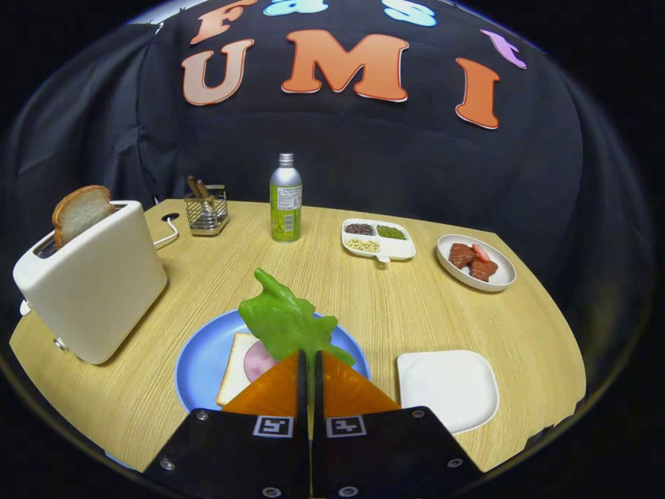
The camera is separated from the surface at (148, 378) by 0.171 m.
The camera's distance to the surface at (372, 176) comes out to 0.701 m.
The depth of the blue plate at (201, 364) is 0.199 m.
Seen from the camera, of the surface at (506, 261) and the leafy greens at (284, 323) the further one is the surface at (506, 261).
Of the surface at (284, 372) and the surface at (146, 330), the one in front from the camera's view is the surface at (284, 372).
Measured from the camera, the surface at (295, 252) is 0.470 m away.
